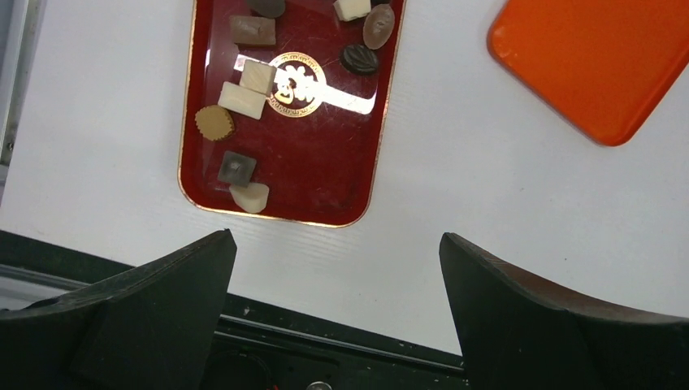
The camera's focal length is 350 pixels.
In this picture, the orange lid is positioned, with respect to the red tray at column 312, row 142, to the right.
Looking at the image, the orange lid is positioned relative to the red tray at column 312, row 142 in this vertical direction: up.
